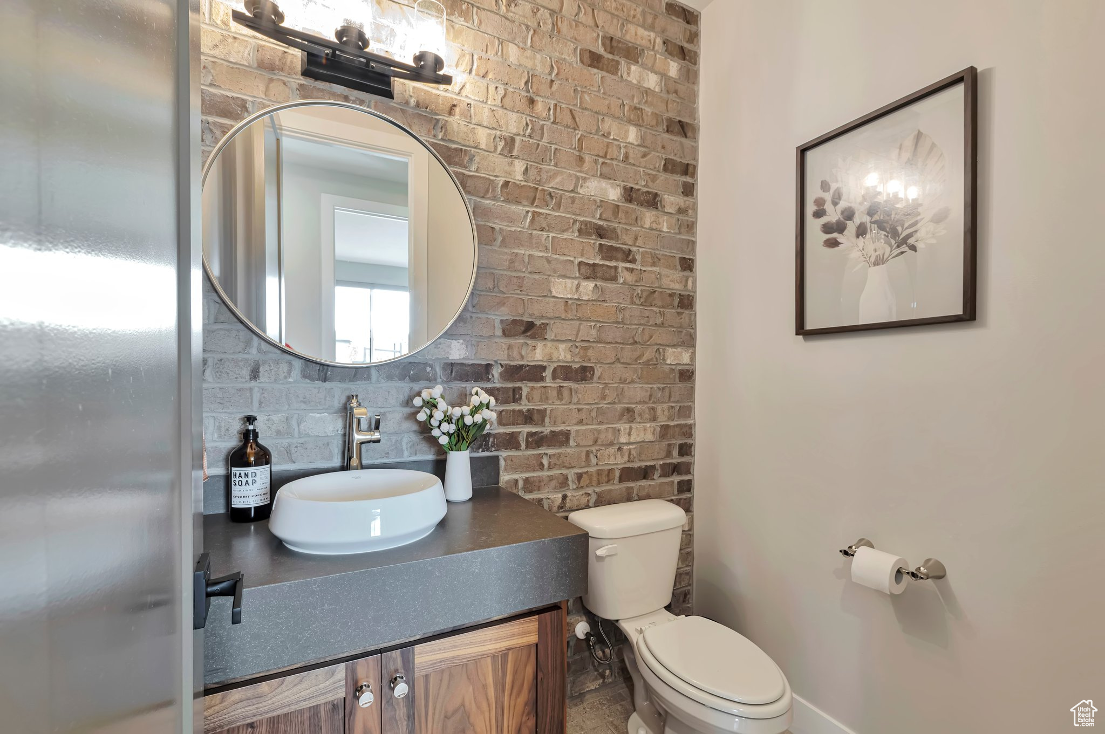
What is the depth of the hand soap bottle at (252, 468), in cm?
130.4
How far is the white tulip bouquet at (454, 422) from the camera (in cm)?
155.3
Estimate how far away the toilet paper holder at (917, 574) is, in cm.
136.3
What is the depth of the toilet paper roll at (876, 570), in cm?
138.3
